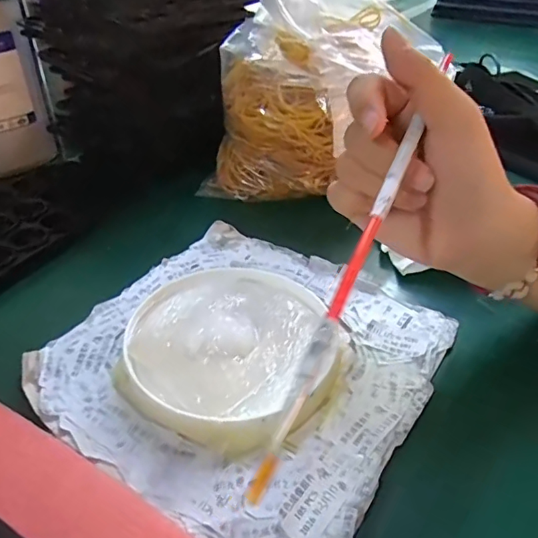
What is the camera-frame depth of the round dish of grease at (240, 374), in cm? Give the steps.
Opposite edges: (115, 362), (341, 362)
Real size across the line of sight ~ 13.0 cm
Size in the image = 341 - 115 = 226 px
Focal length ~ 490 px
Depth = focal length * real size / size in the image = 490 * 13.0 / 226 = 28.2 cm
